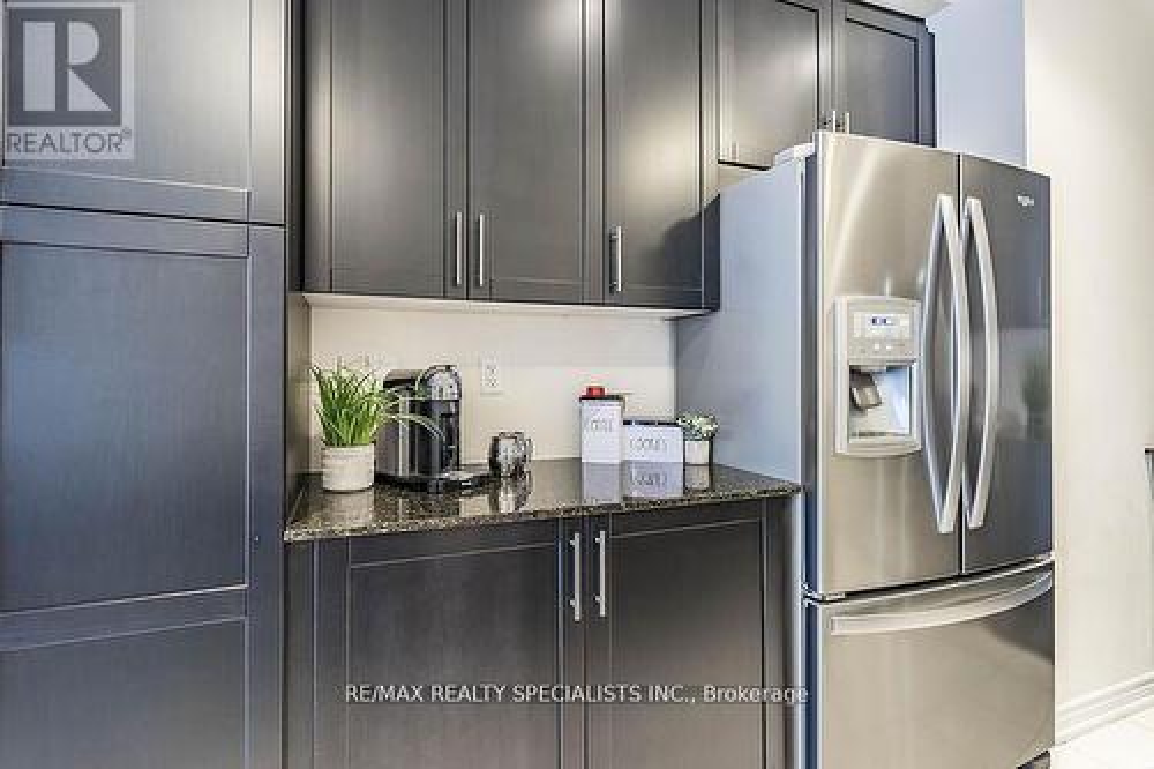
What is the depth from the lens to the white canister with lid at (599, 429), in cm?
203.9
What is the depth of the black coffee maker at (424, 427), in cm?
169.9
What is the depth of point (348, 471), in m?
1.589
